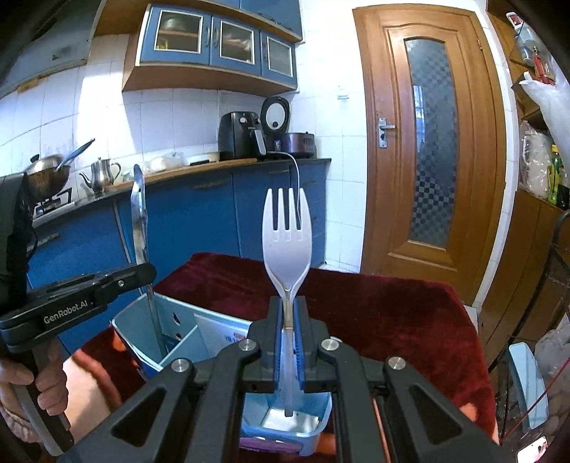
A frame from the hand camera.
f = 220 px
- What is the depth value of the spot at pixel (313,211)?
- 54.5 in
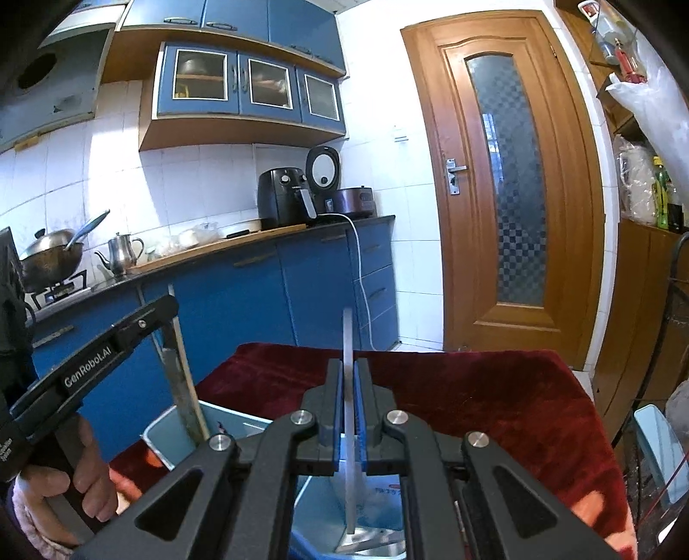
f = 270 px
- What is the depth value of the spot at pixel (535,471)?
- 6.2 in
